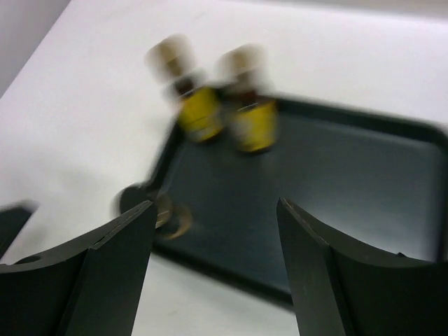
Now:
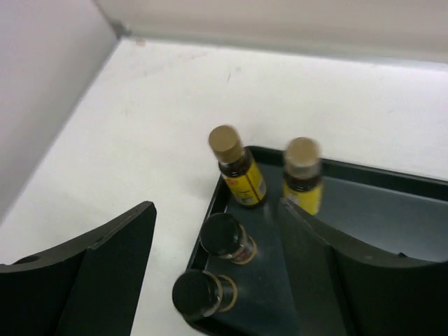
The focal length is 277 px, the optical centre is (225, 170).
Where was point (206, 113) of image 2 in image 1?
hidden
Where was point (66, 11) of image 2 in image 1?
out of view
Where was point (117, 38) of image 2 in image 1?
out of view
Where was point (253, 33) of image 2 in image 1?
out of view
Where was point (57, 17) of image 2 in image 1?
out of view
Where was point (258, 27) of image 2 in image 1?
out of view
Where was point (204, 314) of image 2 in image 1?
hidden
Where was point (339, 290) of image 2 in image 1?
on the gripper
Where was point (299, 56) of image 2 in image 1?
out of view
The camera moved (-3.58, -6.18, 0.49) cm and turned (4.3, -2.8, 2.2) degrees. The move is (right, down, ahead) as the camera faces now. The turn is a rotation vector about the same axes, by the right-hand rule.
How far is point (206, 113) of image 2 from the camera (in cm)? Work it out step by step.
Same point in image 1: hidden, so can't triangulate
Estimated depth ≈ 45.6 cm
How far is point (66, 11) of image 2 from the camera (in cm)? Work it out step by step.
Same point in image 1: out of view, so can't triangulate
Estimated depth ≈ 55.1 cm
